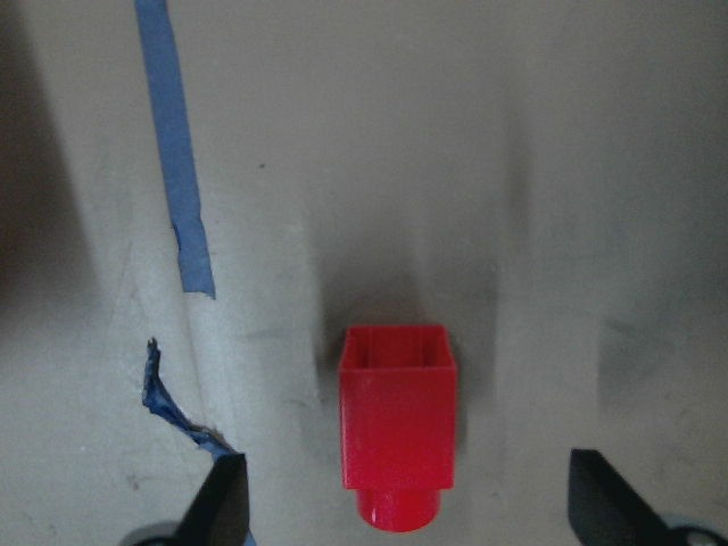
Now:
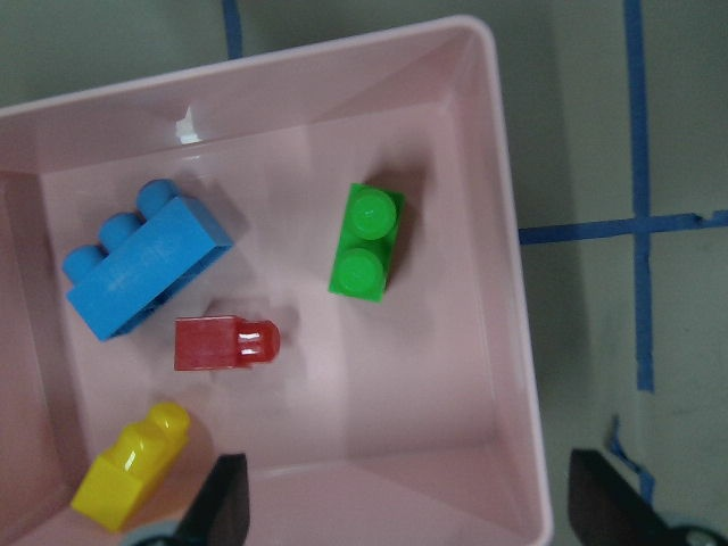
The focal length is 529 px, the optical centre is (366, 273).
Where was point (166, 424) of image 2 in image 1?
out of view
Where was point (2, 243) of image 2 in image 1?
out of view
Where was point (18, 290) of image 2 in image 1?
out of view
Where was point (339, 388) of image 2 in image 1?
out of view
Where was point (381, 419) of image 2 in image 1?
out of view
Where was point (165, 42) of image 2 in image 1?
out of view
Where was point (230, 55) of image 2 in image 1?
out of view
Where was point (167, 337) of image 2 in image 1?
out of view
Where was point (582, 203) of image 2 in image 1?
out of view
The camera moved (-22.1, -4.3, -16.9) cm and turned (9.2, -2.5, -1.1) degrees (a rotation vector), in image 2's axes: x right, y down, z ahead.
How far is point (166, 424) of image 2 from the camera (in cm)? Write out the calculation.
Same point in image 1: out of view, so can't triangulate
Depth by eye ≈ 33.0 cm
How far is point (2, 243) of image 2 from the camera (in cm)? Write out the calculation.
Same point in image 1: out of view, so can't triangulate
Depth by eye ≈ 34.9 cm
